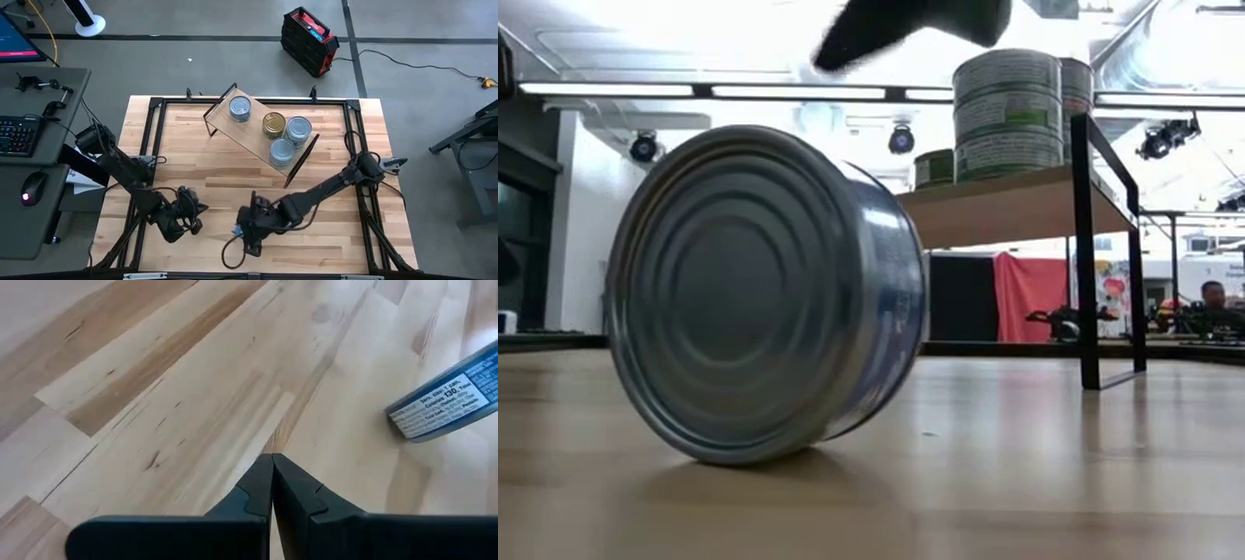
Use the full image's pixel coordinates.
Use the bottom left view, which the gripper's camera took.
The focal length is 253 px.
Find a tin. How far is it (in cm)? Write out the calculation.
Position in the image: (456, 397)
Edge pixels: (439, 374), (469, 423)
Apparent span = sqrt((469 - 439)^2 + (423 - 374)^2) = 57 px
True span: about 3.5 cm
Distance from the camera = focal length * true span / apparent span = 253 * 3.5 / 57 = 15.5 cm
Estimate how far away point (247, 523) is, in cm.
3.5
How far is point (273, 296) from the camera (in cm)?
24.8
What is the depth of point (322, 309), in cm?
25.9
